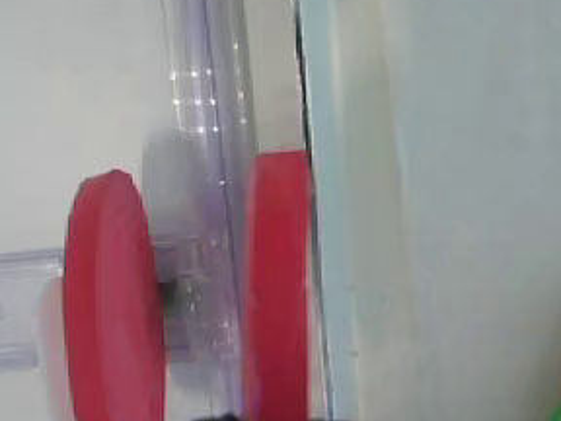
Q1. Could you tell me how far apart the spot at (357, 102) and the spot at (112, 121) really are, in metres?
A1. 0.070 m

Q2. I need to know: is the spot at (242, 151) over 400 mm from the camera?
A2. nope

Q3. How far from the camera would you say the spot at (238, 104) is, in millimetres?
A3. 269 mm

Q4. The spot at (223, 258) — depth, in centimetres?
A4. 27.7 cm

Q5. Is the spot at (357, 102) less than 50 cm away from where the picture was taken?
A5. yep

